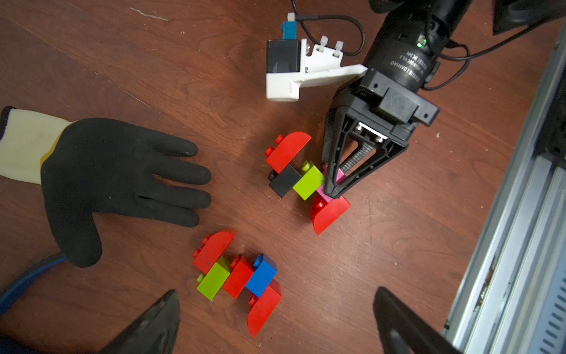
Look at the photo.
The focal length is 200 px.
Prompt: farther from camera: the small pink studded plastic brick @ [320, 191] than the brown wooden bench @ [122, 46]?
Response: No

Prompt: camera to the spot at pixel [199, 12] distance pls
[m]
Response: Approximately 0.275 m

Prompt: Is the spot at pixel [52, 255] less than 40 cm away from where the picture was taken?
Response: Yes

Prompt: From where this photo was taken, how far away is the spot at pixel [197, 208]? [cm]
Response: Approximately 22.8 cm

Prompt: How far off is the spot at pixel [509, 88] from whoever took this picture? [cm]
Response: Approximately 28.9 cm

